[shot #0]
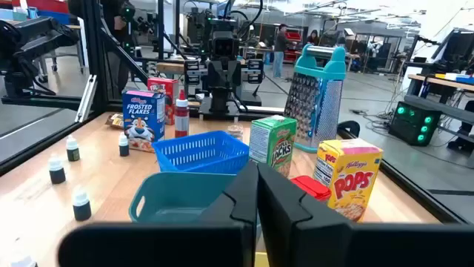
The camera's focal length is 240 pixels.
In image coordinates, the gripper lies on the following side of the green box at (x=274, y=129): left.
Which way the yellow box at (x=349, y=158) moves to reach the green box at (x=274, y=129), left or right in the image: left.
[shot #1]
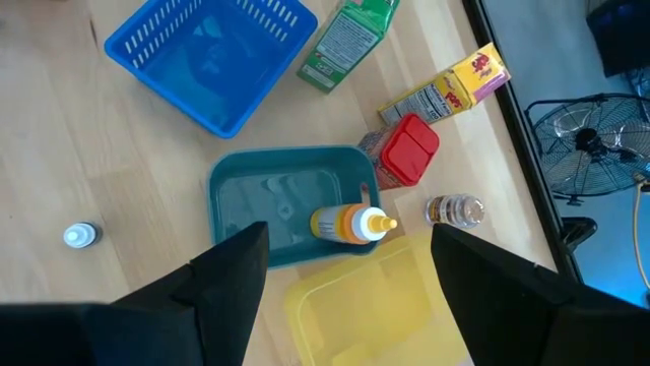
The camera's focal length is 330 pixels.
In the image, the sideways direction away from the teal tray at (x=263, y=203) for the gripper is right.
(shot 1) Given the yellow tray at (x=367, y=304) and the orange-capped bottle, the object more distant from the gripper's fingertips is the yellow tray.
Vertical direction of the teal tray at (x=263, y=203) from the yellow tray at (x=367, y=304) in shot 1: up
